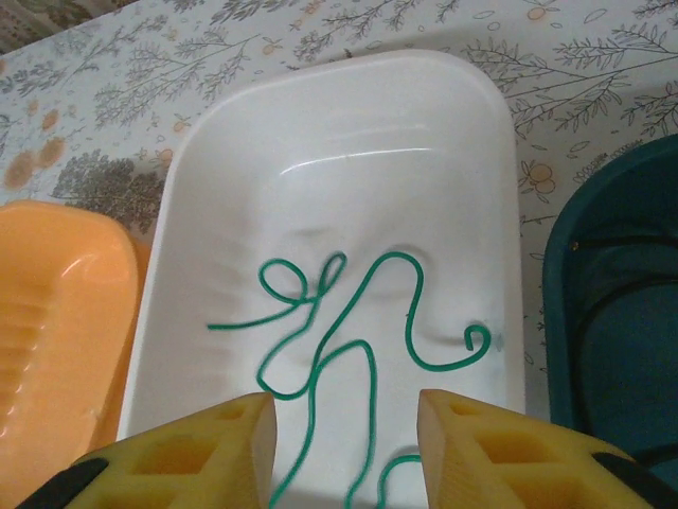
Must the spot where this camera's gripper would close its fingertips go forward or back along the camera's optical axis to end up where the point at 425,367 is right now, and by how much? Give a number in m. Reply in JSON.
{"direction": "forward", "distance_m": 0.105}

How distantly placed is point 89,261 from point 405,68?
259 mm

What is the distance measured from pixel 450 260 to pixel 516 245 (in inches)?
2.74

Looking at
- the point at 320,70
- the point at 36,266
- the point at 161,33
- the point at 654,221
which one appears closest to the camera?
the point at 654,221

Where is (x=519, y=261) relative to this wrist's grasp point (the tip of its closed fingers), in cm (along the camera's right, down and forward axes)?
(5.8, -3.3, 4.3)

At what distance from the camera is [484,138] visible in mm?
169

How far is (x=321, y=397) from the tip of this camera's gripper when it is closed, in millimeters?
128

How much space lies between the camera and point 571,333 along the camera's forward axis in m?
0.176

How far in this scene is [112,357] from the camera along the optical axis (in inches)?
7.47

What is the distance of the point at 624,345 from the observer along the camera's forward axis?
171mm

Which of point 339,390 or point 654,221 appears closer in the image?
point 654,221

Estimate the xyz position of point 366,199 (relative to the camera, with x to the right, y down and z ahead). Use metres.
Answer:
(0.013, -0.030, 0.233)

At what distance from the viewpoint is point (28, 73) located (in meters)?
0.418

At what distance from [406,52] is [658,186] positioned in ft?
0.356

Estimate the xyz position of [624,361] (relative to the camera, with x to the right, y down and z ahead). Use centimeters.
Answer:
(11.7, 4.4, 16.9)

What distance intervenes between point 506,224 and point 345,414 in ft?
0.409

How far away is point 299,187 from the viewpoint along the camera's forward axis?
250 millimetres

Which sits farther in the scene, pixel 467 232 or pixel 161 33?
pixel 161 33

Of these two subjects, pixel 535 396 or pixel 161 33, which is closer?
pixel 535 396

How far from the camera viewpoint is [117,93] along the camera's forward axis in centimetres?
35.3

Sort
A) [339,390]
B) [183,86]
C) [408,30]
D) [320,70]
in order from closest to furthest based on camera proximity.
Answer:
[320,70] → [339,390] → [408,30] → [183,86]

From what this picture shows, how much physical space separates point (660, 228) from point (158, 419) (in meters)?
0.234

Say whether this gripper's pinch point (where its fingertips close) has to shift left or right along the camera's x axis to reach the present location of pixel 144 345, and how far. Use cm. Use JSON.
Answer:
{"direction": "left", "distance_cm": 9.1}

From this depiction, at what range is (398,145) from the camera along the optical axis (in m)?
0.224

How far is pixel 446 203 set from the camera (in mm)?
215

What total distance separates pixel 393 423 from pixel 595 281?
0.112 meters

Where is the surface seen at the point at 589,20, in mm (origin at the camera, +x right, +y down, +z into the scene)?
(132, -124, 217)
